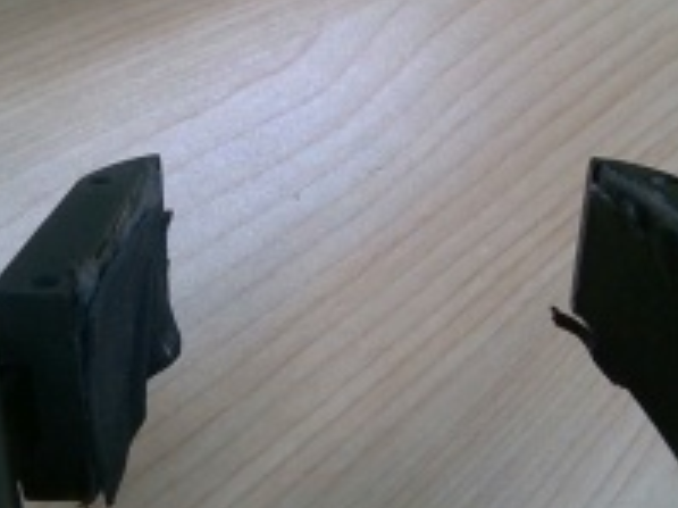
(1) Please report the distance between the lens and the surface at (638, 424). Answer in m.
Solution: 0.173 m from the camera.
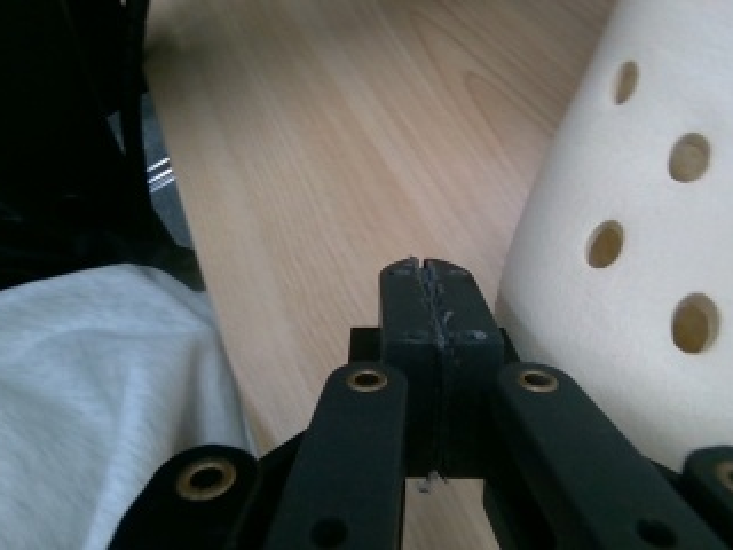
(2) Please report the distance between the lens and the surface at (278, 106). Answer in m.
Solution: 0.216 m from the camera.
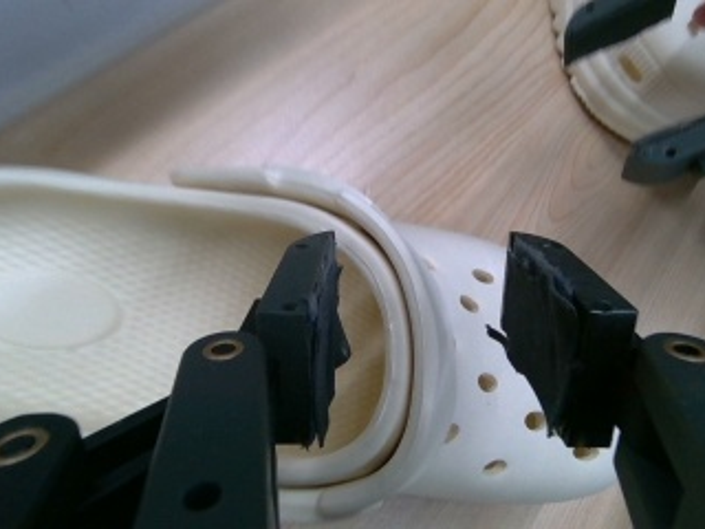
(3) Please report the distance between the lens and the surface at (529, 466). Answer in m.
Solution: 0.147 m from the camera.
